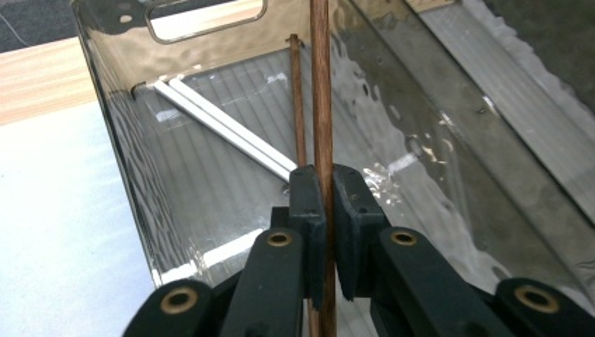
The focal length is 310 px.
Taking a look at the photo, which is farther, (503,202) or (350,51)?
(350,51)

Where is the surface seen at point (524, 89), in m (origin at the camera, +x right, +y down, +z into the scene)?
(0.206, -0.072, 0.274)

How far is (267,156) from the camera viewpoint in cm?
21.2

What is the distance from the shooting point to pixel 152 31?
0.21 meters

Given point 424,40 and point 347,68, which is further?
point 347,68

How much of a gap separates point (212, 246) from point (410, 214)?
0.13 m

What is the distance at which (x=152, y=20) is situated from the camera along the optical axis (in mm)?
202

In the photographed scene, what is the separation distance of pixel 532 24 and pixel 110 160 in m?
0.37

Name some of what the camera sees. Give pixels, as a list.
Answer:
- brown chopstick [320,98]

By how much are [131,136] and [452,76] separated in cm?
18.6

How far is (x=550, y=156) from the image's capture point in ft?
0.80

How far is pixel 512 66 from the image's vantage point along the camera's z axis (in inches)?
11.20

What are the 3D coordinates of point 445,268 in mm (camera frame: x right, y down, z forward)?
(30, 20, 61)

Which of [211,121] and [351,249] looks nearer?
[351,249]

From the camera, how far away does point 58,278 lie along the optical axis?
0.17 m

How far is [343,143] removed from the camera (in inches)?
9.05

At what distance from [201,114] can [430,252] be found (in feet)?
0.64

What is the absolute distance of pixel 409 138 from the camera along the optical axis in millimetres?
190
